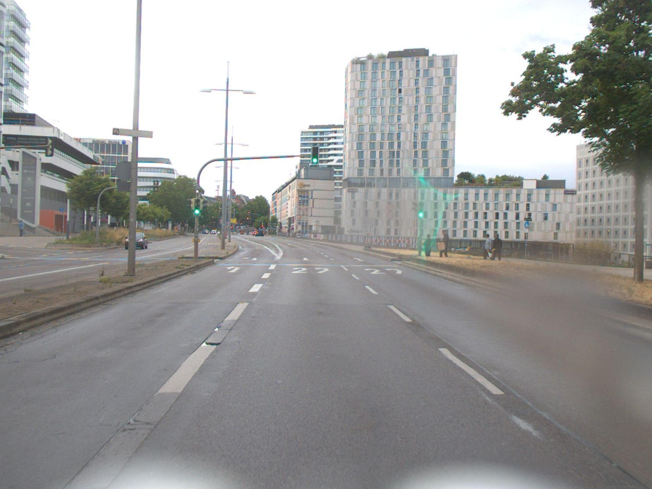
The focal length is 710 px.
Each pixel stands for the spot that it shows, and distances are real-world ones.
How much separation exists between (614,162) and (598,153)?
778 mm

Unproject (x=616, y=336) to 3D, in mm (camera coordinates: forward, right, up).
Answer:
(11263, 4600, -1391)

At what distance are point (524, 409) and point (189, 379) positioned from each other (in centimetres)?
354

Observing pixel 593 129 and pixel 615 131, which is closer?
pixel 615 131

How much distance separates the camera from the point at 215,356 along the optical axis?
30.7ft

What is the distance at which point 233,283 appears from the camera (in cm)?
2263

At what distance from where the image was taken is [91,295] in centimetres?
1601

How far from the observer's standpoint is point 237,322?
42.2ft

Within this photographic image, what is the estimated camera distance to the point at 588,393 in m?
7.25

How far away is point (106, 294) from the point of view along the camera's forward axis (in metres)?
16.3

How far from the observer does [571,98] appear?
21.3 m

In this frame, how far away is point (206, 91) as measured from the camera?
5716 centimetres

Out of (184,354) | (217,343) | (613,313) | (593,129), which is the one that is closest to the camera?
(184,354)

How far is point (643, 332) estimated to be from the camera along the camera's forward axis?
438 inches

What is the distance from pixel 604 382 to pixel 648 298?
21.0ft

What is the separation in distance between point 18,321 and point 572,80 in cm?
1675

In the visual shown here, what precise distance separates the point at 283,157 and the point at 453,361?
101 feet

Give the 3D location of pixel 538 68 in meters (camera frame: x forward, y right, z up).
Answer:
(20.49, 6.17, 4.86)

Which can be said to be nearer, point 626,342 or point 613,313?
point 626,342

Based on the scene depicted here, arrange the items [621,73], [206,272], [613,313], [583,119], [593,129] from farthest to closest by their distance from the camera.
[206,272] > [593,129] > [583,119] > [621,73] > [613,313]

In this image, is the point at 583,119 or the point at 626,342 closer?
the point at 626,342

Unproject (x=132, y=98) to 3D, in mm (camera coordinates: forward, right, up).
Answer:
(21610, -5943, 4270)

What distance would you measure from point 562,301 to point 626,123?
7.76 m
